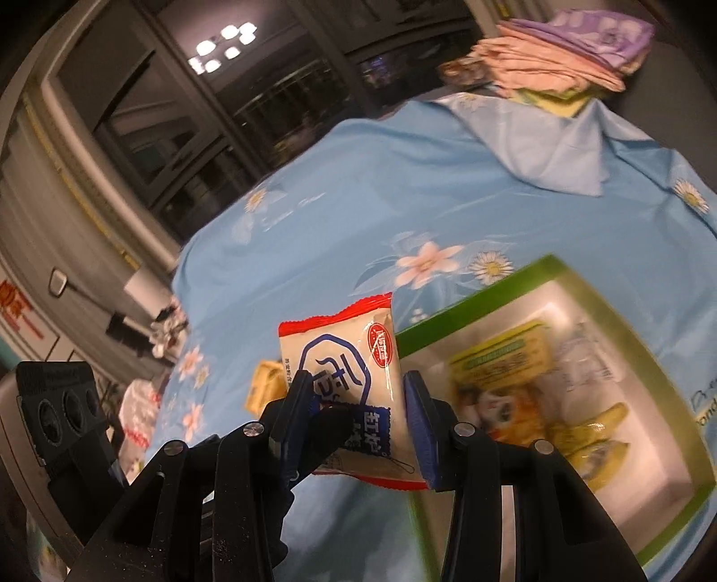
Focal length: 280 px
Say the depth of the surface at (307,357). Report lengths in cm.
13.6 centimetres
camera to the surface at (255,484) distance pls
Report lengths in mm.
61 millimetres
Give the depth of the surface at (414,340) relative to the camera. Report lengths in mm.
255 millimetres
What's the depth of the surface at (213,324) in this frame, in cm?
67.1 centimetres
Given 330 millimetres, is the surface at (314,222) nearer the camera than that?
nope
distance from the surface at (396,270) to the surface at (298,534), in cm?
38.8 centimetres
